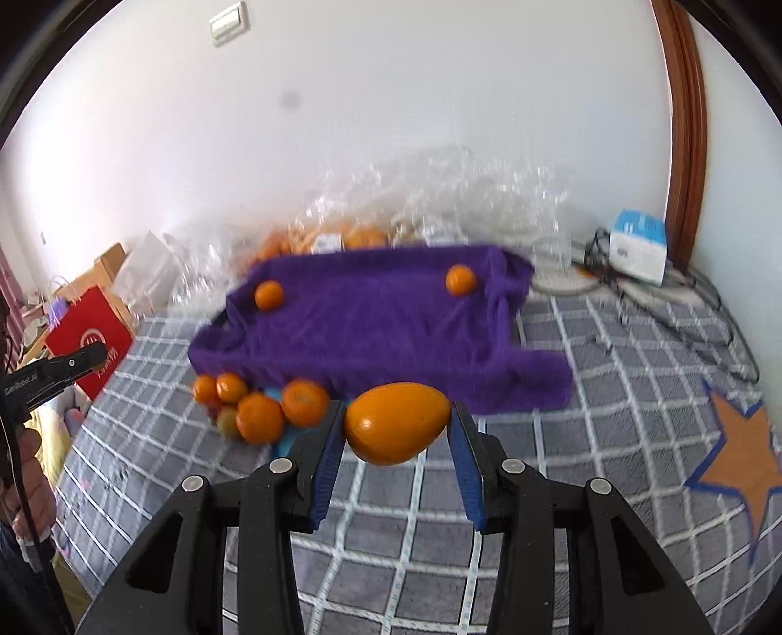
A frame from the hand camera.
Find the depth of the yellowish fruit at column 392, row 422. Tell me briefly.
10.0 centimeters, roughly.
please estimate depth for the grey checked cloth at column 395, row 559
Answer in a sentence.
It's roughly 14.5 centimeters from the lens.
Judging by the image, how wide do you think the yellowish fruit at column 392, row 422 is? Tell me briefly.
3.9 centimeters wide.
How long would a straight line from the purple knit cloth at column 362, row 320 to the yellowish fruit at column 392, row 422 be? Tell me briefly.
Around 22.9 centimeters.
